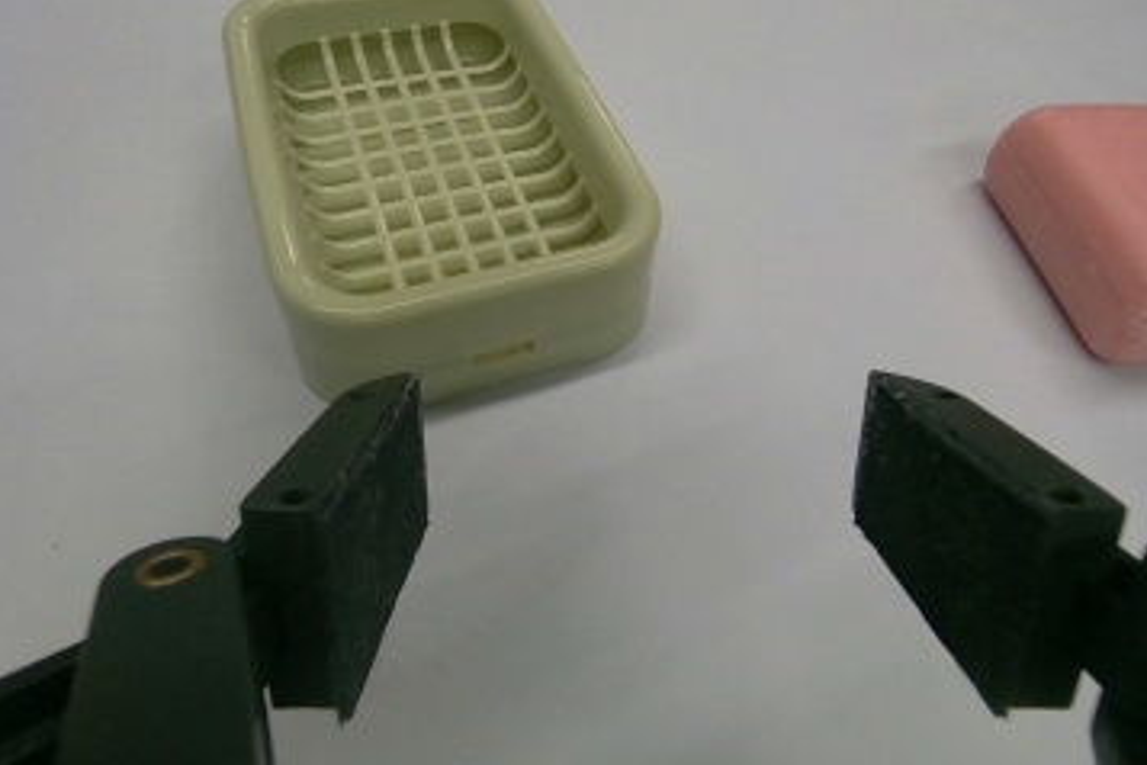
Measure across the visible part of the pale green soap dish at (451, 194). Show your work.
Actual span ≈ 8.3 cm
Edge pixels: (260, 214), (622, 140)
Apparent span = √((622 − 260)² + (214 − 140)²) = 369 px
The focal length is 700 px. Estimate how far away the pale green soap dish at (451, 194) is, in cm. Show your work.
Depth = focal length × actual span / apparent span = 700 × 8.3 / 369 = 15.7 cm
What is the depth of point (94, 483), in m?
0.143
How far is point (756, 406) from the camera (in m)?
0.166
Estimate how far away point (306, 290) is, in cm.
13.5
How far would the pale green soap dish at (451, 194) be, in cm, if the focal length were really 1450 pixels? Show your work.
Depth = focal length × actual span / apparent span = 1450 × 8.3 / 369 = 32.6 cm
